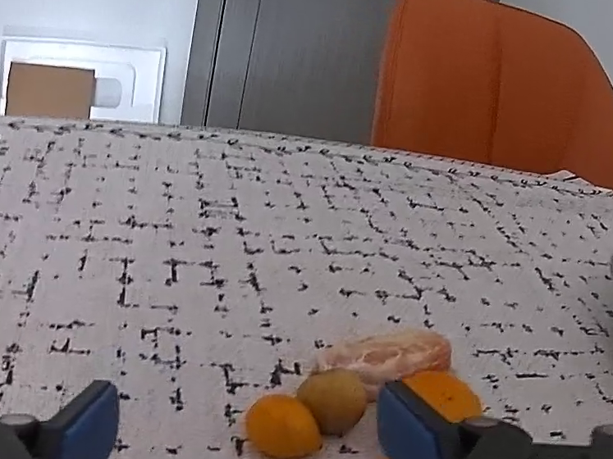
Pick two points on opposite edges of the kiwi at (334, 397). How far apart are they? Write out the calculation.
Actual span ~ 2.6 cm
Endpoints: (312, 373), (357, 422)
Span in the image = sqrt((357 - 312)**2 + (422 - 373)**2) = 67 px
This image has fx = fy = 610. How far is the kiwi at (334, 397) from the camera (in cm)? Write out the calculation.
Depth = focal length * actual span / span in the image = 610 * 2.6 / 67 = 23.7 cm
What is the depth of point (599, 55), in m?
1.230
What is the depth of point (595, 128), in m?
0.821
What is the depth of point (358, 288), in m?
0.319
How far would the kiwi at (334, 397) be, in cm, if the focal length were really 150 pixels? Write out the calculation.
Depth = focal length * actual span / span in the image = 150 * 2.6 / 67 = 5.8 cm
